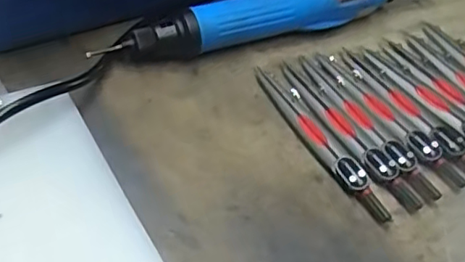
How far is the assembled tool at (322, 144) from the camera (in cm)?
36.5
